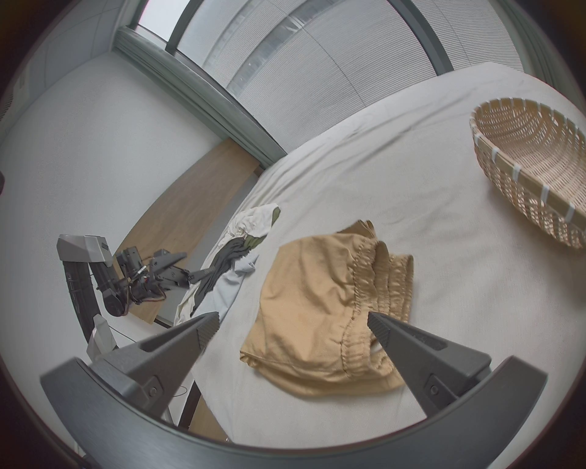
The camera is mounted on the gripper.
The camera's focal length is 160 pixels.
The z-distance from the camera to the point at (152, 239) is 0.750 m.
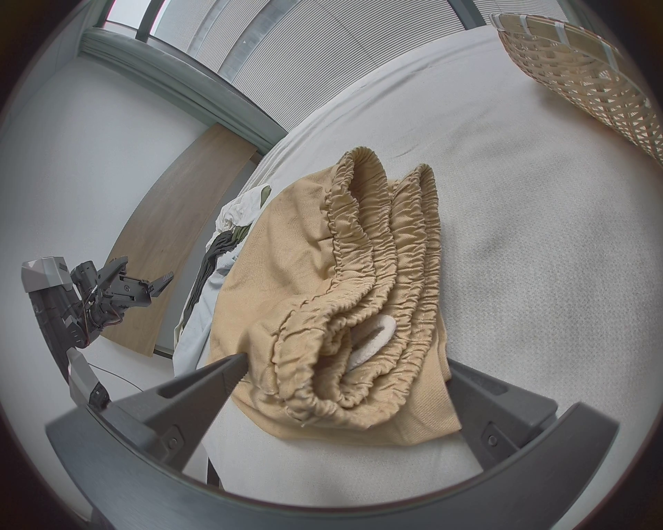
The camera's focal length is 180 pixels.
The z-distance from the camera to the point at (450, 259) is 0.090 m.
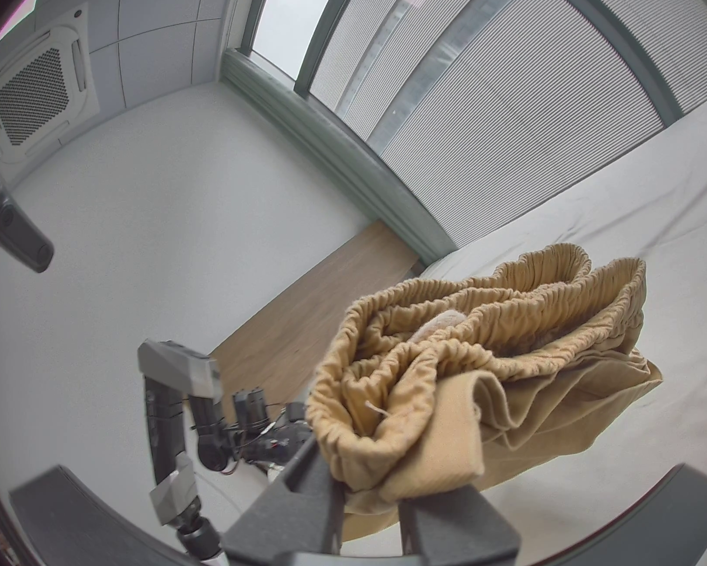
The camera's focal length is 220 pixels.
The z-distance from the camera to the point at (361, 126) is 1.326 m.
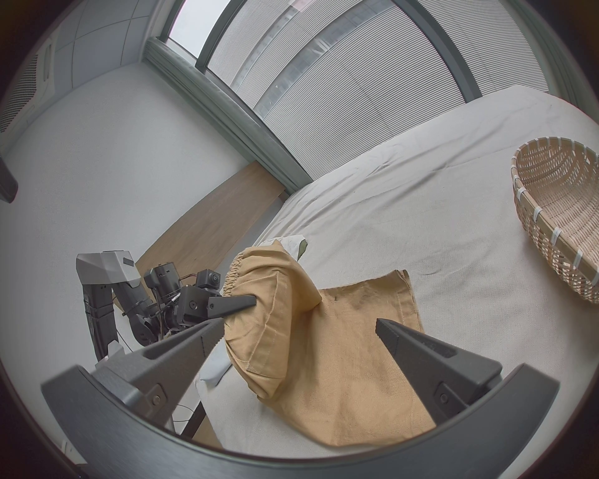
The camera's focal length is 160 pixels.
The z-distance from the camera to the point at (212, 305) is 0.183 m.
